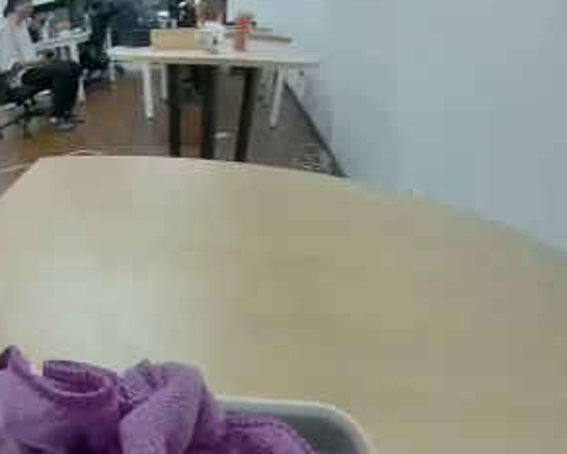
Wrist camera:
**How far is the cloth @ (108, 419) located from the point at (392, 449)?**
Straight line: 5.8in.

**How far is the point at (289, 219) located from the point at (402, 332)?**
Straight line: 5.8in.

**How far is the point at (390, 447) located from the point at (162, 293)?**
Straight line: 6.9in.

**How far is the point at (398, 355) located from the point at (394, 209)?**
Straight line: 8.1in.

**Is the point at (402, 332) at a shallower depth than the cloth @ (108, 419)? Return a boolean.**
False

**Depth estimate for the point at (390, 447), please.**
Maybe 5.5in.

